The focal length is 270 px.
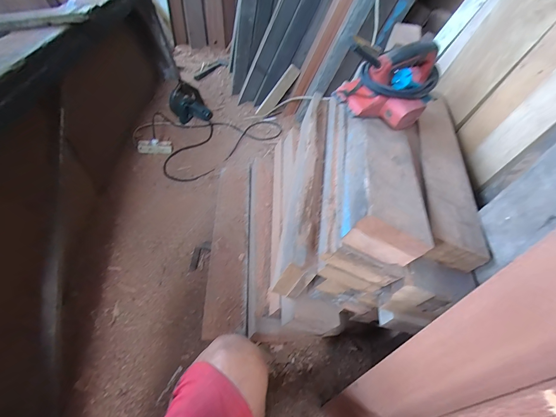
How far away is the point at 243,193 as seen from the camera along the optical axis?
104.4 centimetres

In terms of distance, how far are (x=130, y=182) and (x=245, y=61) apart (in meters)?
1.031

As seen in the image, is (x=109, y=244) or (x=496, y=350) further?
(x=109, y=244)

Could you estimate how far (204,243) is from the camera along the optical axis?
1.037 meters

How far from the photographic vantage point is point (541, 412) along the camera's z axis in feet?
0.869

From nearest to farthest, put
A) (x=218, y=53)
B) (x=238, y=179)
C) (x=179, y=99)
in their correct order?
(x=238, y=179) < (x=179, y=99) < (x=218, y=53)

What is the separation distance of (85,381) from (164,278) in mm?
345

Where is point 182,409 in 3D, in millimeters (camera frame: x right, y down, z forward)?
(-138, 289, 391)

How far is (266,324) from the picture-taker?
26.53 inches

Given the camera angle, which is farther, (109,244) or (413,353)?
(109,244)

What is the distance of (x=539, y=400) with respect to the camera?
0.264m

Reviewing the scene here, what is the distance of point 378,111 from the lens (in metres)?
0.564

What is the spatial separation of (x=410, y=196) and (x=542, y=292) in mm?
215

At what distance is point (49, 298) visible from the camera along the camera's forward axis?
25.71 inches

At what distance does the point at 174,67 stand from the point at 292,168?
1.651 m

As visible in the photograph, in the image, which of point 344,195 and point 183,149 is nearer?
point 344,195

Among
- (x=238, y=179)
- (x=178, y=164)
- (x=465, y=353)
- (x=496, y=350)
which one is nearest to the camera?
(x=496, y=350)

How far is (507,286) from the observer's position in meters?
0.284

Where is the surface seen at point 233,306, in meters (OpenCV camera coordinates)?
(-0.128, 0.278, 0.772)

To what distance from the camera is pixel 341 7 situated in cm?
124.0

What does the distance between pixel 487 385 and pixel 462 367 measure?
2.9cm

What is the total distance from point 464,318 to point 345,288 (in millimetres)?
220

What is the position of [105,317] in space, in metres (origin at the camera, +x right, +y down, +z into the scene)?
(-0.536, 0.338, 0.846)
